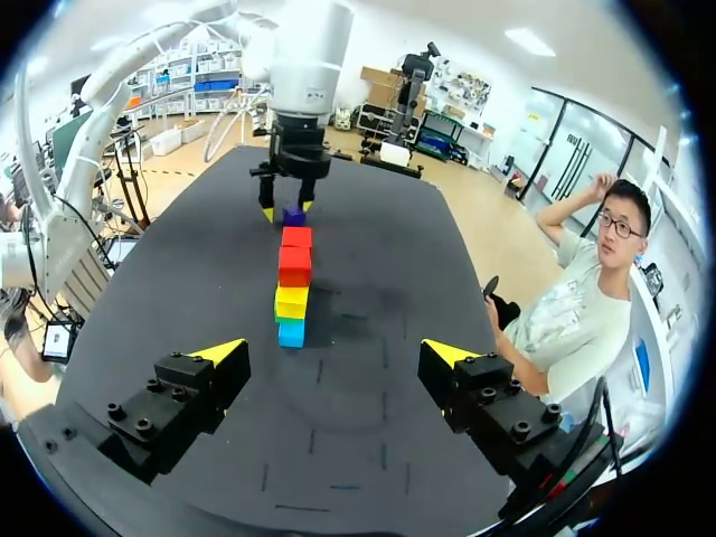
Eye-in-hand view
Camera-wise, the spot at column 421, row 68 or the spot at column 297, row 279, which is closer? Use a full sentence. Of the spot at column 421, row 68 and the spot at column 297, row 279, the one in front from the camera's view is the spot at column 297, row 279.
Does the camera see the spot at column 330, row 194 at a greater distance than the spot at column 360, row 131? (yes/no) No
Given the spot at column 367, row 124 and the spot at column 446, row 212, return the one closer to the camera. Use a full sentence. Of the spot at column 367, row 124 and the spot at column 446, row 212, nearest the camera position is the spot at column 446, row 212.
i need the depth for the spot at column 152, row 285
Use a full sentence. Along the camera's viewing axis, the spot at column 152, row 285 is 280 millimeters out.
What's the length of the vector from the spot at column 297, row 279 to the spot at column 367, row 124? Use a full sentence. The spot at column 297, row 279 and the spot at column 367, row 124 sit about 3256 millimeters from each other.
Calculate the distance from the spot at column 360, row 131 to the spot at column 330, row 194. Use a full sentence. The direct distance between the spot at column 360, row 131 and the spot at column 330, row 194 works out to 3284 millimeters.
